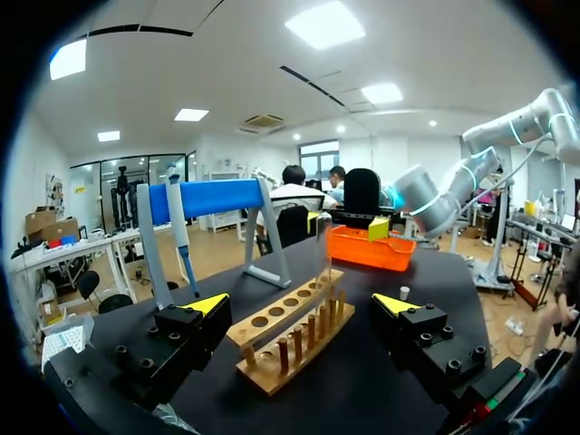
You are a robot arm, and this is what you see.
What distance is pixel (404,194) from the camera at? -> 43 centimeters
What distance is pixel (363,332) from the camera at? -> 29 centimeters
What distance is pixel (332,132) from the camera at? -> 489 centimeters
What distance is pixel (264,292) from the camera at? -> 45 centimeters
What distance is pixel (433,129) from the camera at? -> 341 centimeters
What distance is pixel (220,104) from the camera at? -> 276 centimeters
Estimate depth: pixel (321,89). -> 252 centimeters
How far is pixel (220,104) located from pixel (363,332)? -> 378 centimeters
